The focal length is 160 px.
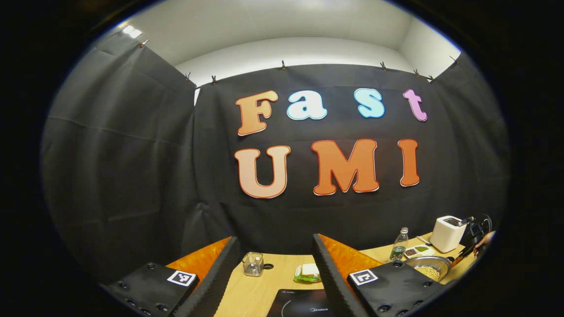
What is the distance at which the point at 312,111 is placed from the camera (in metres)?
0.717

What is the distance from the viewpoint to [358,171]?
2.121ft

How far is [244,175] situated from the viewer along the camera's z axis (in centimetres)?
75.0

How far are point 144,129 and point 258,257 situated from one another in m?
0.813

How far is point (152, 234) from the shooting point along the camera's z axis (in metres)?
0.400

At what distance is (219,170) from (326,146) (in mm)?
556

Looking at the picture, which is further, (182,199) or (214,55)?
(214,55)

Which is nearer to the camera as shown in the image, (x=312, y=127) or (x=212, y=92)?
(x=312, y=127)

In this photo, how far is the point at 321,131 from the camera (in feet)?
2.279

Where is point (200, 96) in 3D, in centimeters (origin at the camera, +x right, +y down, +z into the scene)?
(-54.5, -48.8, 88.5)

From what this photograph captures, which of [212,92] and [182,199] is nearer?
[182,199]

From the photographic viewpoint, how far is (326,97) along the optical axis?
72.0 cm

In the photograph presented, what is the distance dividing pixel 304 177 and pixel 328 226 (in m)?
0.297

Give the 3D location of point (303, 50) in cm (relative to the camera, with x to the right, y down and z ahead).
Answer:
(29.4, -150.3, 145.2)

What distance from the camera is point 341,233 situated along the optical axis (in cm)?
64.8

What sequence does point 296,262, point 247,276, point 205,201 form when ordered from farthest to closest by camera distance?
point 205,201 > point 296,262 > point 247,276

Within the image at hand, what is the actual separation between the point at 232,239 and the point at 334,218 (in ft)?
2.145

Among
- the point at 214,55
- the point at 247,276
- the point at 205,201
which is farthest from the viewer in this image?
the point at 214,55

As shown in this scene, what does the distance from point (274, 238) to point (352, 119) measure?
78.1cm

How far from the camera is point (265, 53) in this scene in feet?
5.030

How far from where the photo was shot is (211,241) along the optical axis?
71.8cm

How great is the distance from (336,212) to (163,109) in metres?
1.048

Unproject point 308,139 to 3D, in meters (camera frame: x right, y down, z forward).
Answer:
(0.123, -0.097, 0.702)
